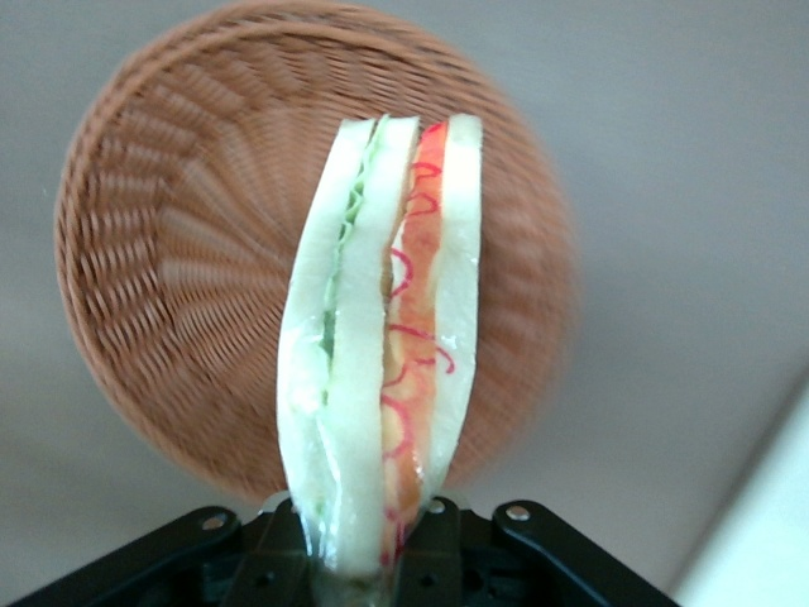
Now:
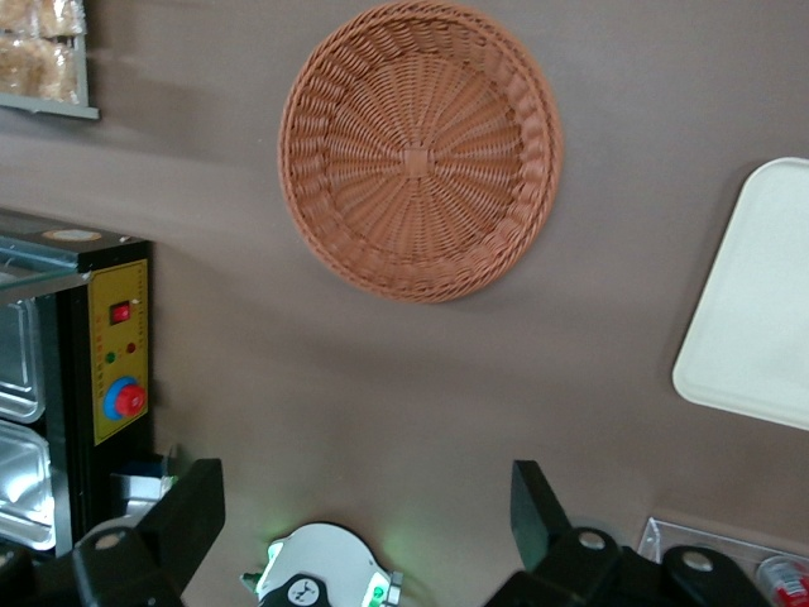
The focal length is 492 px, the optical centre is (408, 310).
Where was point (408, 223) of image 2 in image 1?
hidden
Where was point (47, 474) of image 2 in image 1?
out of view
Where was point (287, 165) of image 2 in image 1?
[66, 254]
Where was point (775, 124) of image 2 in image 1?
out of view
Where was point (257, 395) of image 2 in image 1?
[26, 578]
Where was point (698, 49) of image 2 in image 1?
[787, 168]
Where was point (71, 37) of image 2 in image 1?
out of view
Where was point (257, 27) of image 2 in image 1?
out of view
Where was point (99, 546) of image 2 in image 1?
on the gripper
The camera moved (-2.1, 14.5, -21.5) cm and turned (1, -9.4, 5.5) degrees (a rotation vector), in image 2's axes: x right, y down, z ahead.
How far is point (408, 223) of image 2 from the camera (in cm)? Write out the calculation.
In image 1: hidden, so can't triangulate
Depth by eye ≈ 55.5 cm
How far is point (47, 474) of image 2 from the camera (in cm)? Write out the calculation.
In image 1: out of view, so can't triangulate
Depth by eye ≈ 67.3 cm
